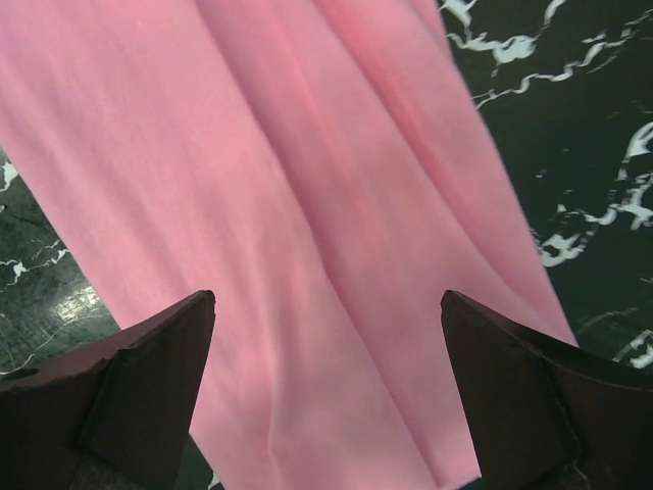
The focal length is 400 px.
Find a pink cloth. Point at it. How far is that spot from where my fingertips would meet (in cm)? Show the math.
Where the fingertips would meet: at (325, 301), depth ≈ 14.9 cm
Pink cloth: at (289, 157), depth ≈ 19.0 cm
Ahead = object depth − fingertip depth = 19.0 − 14.9 = 4.1 cm
Right of the fingertips ≈ -1.8 cm
Down from the fingertips ≈ -6.3 cm
Distance = √(ahead² + right² + down²) = √(4.1² + (-1.8)² + (-6.3)²) = 7.7 cm
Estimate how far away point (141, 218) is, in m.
0.185
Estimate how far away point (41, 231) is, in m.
0.182
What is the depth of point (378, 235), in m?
0.201
